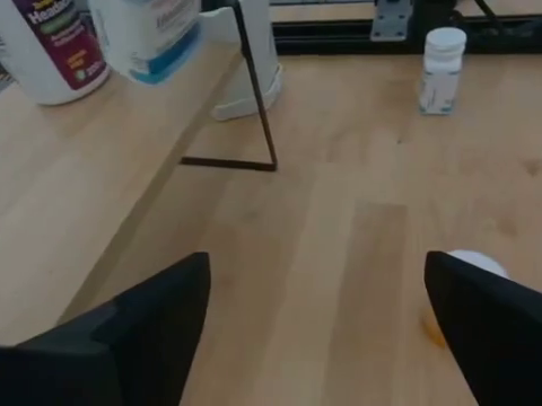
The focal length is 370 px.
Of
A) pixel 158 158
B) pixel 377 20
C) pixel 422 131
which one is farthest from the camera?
pixel 377 20

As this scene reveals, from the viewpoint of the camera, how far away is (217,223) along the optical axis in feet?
1.220

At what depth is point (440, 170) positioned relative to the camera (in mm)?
365

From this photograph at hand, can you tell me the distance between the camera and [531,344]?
2.54 inches

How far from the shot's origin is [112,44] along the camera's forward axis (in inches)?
7.08

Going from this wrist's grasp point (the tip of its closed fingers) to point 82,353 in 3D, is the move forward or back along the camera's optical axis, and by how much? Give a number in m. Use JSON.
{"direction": "back", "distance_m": 0.055}

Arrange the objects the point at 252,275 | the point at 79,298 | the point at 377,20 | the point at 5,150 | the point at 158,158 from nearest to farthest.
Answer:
the point at 79,298 < the point at 158,158 < the point at 5,150 < the point at 252,275 < the point at 377,20

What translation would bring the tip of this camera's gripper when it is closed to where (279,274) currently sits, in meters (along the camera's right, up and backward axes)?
(-0.007, -0.043, -0.211)

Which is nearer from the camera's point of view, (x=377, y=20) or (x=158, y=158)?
(x=158, y=158)

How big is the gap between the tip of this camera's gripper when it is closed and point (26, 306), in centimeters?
13.8

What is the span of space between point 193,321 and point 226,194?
1.014ft

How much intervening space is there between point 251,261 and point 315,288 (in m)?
0.066

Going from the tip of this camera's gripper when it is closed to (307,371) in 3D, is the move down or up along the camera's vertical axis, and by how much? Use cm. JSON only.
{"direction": "down", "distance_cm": 10.2}

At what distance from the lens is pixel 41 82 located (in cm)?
26.1

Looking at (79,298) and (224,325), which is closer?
(79,298)

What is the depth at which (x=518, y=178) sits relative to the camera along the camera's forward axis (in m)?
0.341

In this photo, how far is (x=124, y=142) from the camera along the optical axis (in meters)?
0.236

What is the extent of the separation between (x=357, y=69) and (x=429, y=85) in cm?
14.1

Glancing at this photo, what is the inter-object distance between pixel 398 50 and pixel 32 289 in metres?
0.522

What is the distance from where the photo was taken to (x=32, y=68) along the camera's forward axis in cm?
25.3

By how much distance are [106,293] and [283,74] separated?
1.238ft

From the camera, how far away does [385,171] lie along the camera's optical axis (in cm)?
37.8

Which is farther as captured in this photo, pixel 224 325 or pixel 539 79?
pixel 539 79

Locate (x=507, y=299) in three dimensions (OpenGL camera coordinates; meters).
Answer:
(0.048, -0.020, -0.071)

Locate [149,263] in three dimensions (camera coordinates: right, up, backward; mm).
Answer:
(-116, -58, -354)

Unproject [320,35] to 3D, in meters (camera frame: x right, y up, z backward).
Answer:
(0.077, 0.259, -0.563)

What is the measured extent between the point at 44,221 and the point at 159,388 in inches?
6.36
